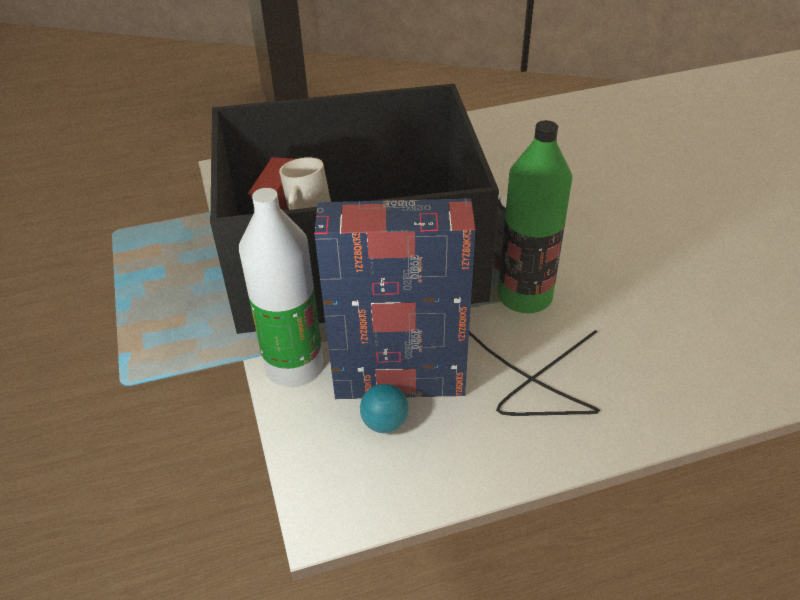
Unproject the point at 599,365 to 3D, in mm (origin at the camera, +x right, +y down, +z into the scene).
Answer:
(294, 96, 1167)

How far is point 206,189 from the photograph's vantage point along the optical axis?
149.5 centimetres

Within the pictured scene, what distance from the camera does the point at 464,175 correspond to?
1293 millimetres

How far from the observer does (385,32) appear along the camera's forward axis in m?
3.464

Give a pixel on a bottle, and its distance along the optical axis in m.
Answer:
(534, 223), 1.118 m

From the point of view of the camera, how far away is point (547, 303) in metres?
1.245

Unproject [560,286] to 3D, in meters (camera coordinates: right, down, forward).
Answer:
(0.261, -0.022, 1.289)

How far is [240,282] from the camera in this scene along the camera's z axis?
115.2 centimetres

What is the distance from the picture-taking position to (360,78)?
342.9cm

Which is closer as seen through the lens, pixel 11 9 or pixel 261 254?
pixel 261 254

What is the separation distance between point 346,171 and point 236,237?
36.0 centimetres

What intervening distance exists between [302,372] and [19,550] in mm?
1169

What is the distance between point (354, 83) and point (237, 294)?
2.415 metres

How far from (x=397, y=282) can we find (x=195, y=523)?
1.202m

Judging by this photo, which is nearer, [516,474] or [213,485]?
[516,474]

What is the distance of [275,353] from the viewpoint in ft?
3.606

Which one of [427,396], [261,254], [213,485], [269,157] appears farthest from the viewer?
[213,485]

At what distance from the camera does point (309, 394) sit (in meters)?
1.139
